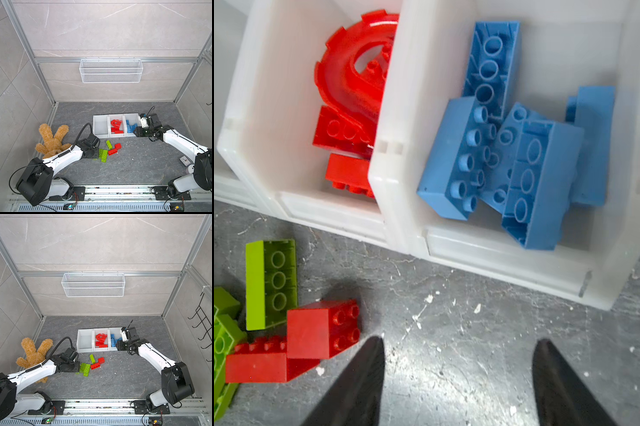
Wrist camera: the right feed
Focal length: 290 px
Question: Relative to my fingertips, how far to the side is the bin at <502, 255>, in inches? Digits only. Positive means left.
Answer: -0.8

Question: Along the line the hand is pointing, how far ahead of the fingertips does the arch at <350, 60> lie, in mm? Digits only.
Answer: 170

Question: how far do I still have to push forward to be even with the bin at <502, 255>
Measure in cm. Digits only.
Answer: 6.5

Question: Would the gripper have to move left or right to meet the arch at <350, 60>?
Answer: left

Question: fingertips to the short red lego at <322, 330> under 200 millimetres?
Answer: yes

